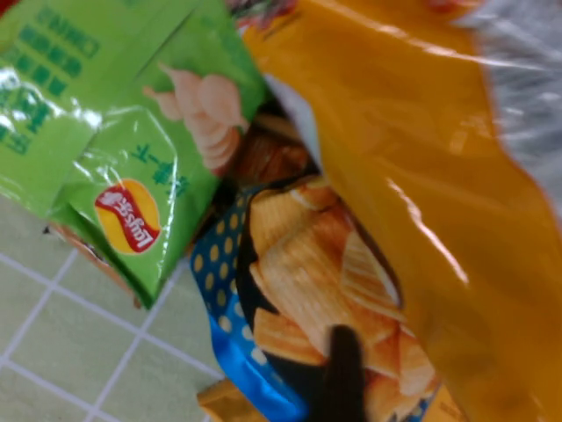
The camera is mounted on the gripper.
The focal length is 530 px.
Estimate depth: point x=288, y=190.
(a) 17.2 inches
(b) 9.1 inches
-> (b)
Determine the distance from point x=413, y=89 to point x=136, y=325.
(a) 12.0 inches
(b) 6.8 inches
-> (b)
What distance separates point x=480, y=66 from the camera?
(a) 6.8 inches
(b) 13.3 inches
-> (a)
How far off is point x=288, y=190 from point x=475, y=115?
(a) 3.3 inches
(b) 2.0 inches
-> (a)
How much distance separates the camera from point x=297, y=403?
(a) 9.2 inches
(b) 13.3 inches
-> (a)
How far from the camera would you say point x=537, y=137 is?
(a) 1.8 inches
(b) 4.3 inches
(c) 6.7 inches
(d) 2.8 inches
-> (c)
